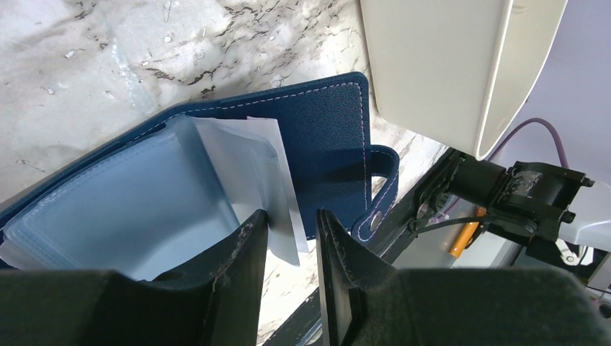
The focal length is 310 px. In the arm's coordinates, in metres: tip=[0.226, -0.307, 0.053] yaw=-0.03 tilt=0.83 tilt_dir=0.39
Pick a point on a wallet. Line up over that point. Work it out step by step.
Wallet: at (319, 108)
Spot straight below the gripper: (293, 216)
Gap right in the picture: about 0.008 m
Gap up in the picture: about 0.053 m
Picture right, in the arm's axes = (cos(yaw), sin(yaw)) = (cos(-0.03), sin(-0.03)) = (1.000, -0.030)
Picture up, in the arm's axes = (-sin(yaw), cos(yaw)) = (0.030, 1.000)
Move = gap right * picture right + gap up * picture up = 0.008 * (1.000, -0.030) + 0.053 * (0.030, 1.000) = (0.010, 0.053) m
New position = tip + move = (0.226, -0.307) + (0.010, 0.053) = (0.236, -0.254) m
Length of the move = sqrt(0.010^2 + 0.053^2) = 0.054 m
Lined up already (within 0.02 m)? 0.054 >= 0.02, so no
